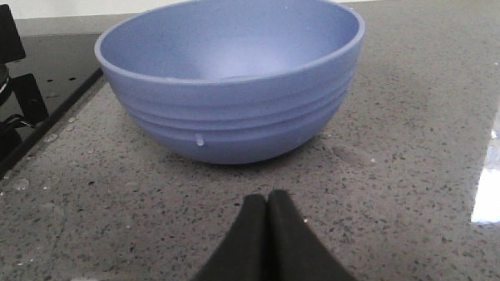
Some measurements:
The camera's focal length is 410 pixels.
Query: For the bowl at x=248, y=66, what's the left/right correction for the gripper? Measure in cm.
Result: 1.4 to the left
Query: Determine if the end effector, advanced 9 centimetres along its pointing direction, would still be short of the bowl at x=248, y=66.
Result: yes
